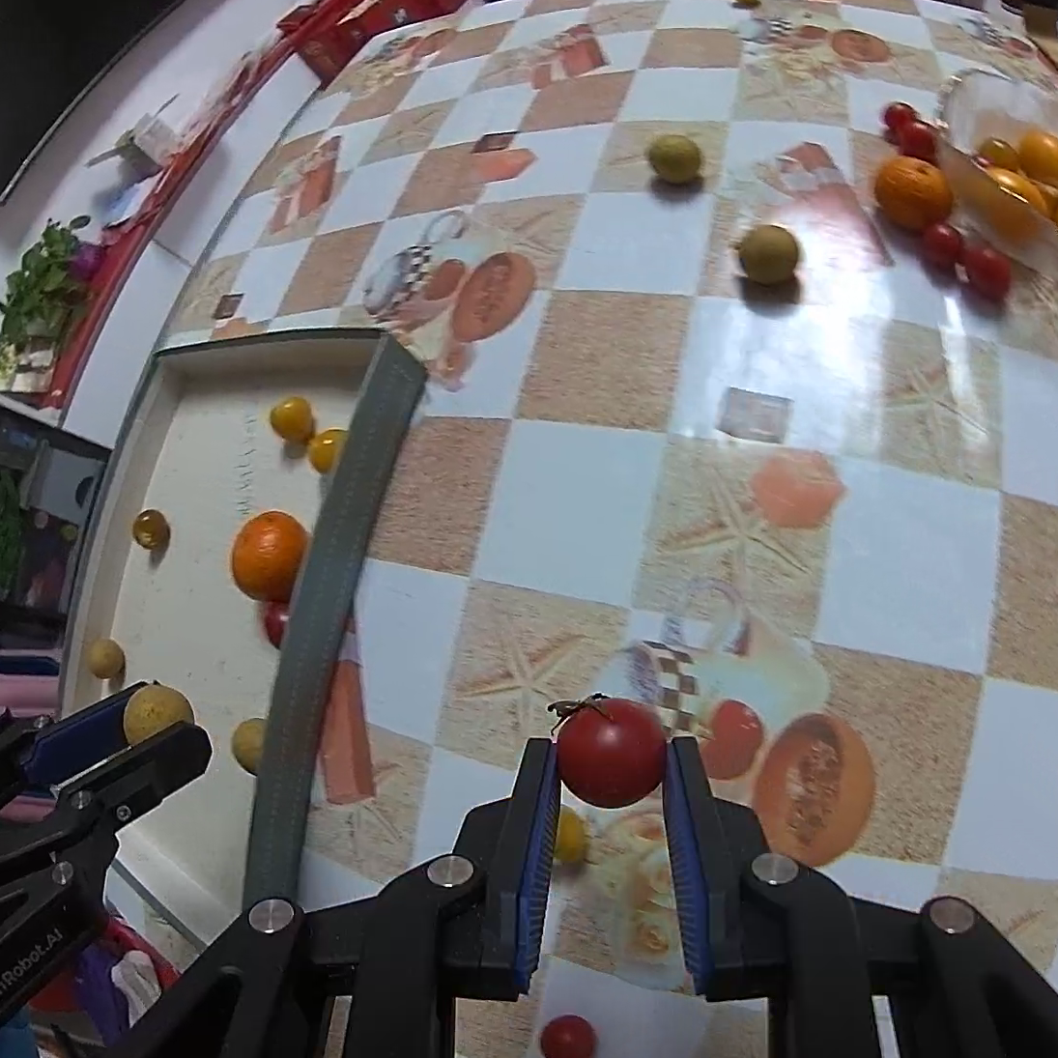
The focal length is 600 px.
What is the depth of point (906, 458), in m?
0.190
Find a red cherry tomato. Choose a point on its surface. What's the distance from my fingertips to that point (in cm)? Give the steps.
Where the fingertips would meet: at (612, 772), depth ≈ 12.9 cm
Red cherry tomato: at (612, 752), depth ≈ 11.4 cm
Forward = object depth − fingertip depth = 11.4 − 12.9 = -1.5 cm
Right of the fingertips ≈ 0.0 cm
Down from the fingertips ≈ -0.8 cm
Straight-line distance = √(forward² + right² + down²) = √((-1.5)² + 0.0² + (-0.8)²) = 1.7 cm
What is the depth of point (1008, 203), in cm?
14.7
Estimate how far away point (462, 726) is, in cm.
21.7
